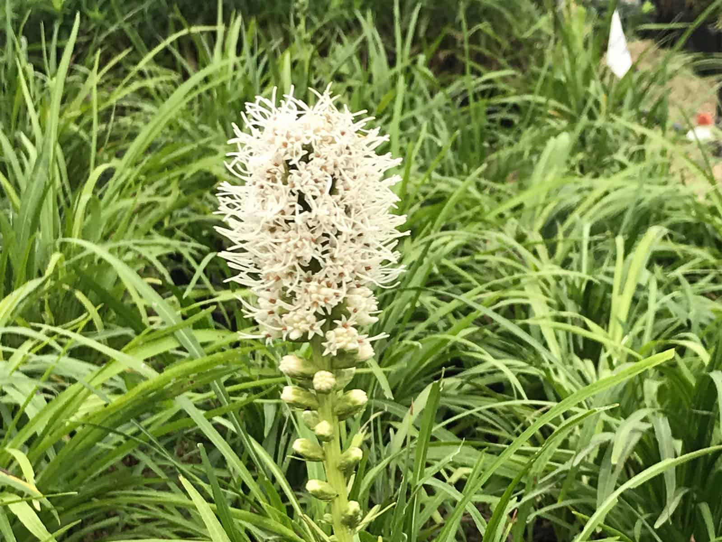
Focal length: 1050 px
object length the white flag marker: 11 centimetres
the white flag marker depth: 169 centimetres
